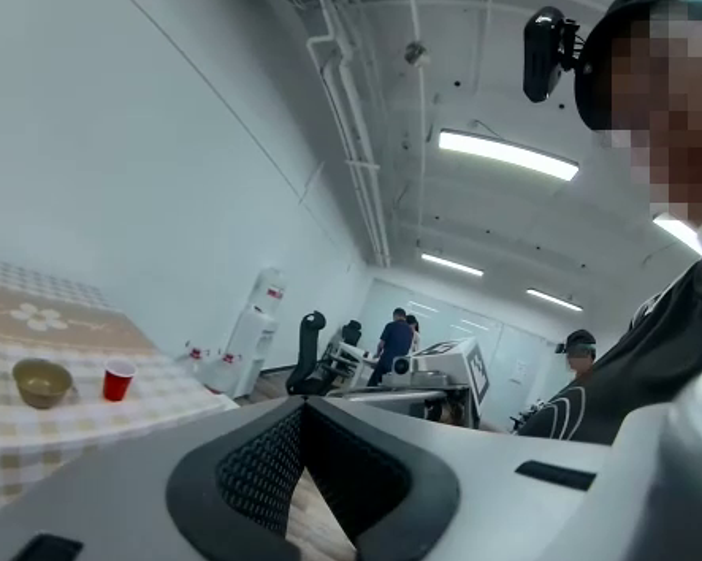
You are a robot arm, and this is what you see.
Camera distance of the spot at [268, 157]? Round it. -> Roughly 166 cm.
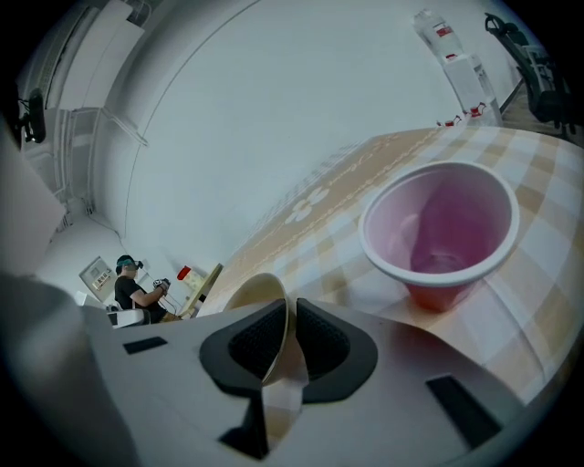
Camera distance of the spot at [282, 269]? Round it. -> Roughly 26 cm.
